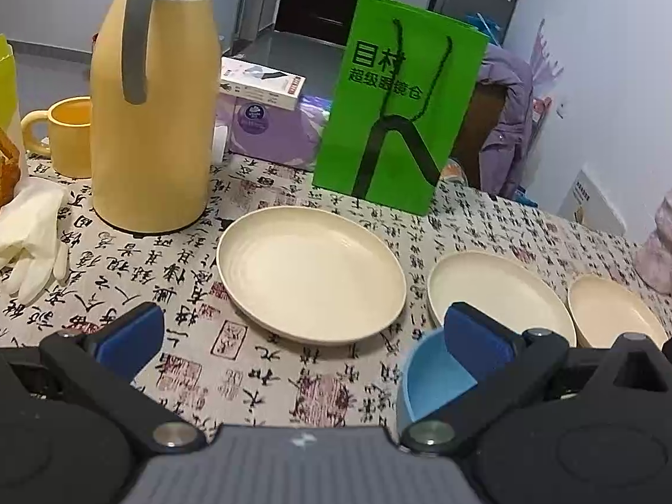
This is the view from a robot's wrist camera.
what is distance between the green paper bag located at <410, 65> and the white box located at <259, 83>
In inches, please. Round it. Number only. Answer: 8
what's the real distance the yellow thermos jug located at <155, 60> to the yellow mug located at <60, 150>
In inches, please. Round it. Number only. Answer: 9
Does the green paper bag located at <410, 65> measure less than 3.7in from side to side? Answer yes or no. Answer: No
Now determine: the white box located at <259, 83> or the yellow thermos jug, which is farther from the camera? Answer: white box
